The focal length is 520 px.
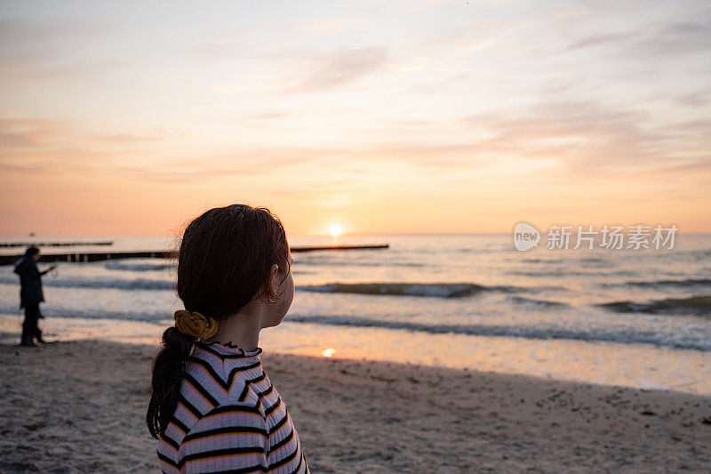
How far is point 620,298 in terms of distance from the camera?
24.4 m

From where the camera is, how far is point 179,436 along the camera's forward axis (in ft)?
4.07

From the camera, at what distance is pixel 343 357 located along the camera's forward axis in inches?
419

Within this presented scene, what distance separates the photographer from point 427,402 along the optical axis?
7.55m

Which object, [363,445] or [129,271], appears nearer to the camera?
[363,445]

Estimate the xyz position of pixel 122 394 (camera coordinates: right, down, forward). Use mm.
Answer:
(-3342, 2253, 7484)

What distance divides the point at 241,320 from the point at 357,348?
10.8 metres

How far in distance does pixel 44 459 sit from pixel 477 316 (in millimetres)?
14428

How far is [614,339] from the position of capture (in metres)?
13.3

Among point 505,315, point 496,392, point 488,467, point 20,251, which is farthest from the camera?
point 20,251

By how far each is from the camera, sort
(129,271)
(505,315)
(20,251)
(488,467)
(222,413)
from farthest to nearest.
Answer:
(20,251) → (129,271) → (505,315) → (488,467) → (222,413)

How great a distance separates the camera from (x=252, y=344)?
1.38m

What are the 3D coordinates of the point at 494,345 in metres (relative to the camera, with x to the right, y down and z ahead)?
(3.32, 2.59, 12.46)

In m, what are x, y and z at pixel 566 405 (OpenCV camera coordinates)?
(3.03, 2.42, 7.49)

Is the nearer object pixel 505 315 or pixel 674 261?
pixel 505 315

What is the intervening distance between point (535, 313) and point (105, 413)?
15.4 m

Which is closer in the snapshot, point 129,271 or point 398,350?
point 398,350

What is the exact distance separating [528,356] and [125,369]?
7992mm

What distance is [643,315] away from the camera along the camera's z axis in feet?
60.8

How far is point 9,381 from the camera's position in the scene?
7922mm

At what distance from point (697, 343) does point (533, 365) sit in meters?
5.11

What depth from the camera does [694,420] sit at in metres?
6.88

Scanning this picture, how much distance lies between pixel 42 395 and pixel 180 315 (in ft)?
24.2
